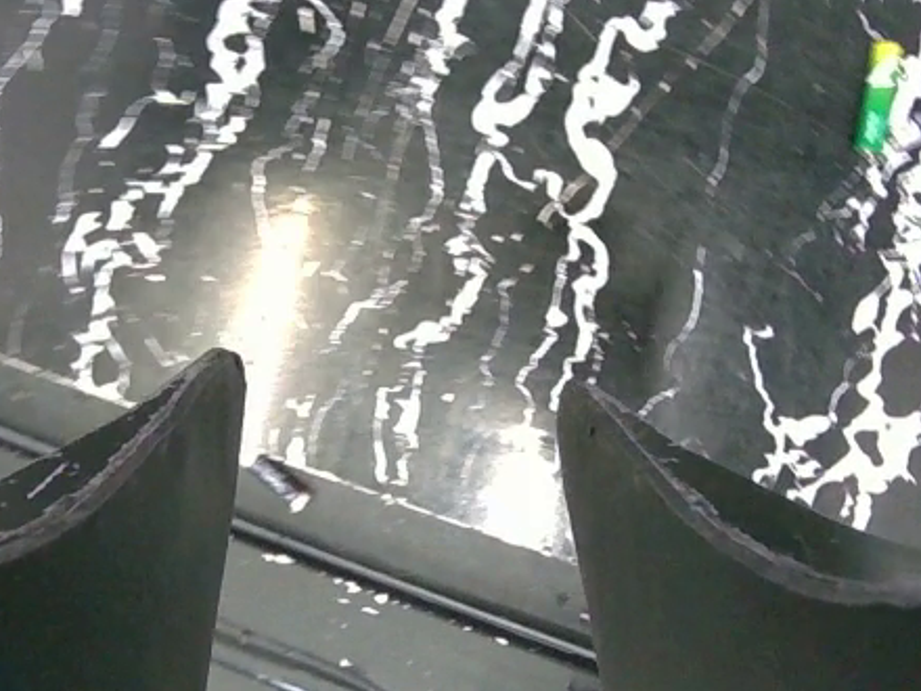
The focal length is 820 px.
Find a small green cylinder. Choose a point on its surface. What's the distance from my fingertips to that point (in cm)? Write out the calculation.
Where the fingertips would meet: at (394, 409), depth ≈ 14.9 cm
Small green cylinder: at (886, 53), depth ≈ 32.5 cm
Ahead = object depth - fingertip depth = 32.5 - 14.9 = 17.6 cm
Right of the fingertips ≈ 19.5 cm
Down from the fingertips ≈ -11.9 cm
Straight-line distance = sqrt(ahead^2 + right^2 + down^2) = sqrt(17.6^2 + 19.5^2 + (-11.9)^2) = 28.8 cm
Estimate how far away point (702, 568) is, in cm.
7.8
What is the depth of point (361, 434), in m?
0.379
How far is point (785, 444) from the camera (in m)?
0.344
